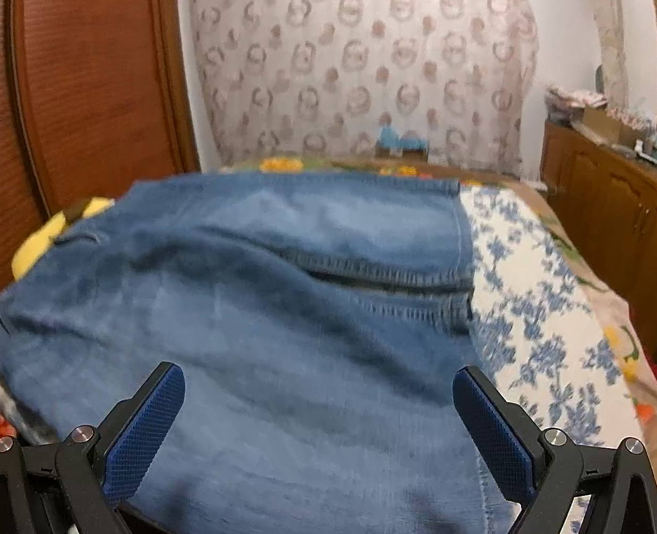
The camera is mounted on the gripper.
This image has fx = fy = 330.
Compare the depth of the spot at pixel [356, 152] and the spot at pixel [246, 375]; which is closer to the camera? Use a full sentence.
Out of the spot at pixel [356, 152] and the spot at pixel [246, 375], closest to the camera is the spot at pixel [246, 375].
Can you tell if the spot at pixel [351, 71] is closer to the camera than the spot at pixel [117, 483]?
No
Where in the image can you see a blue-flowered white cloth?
[534, 301]
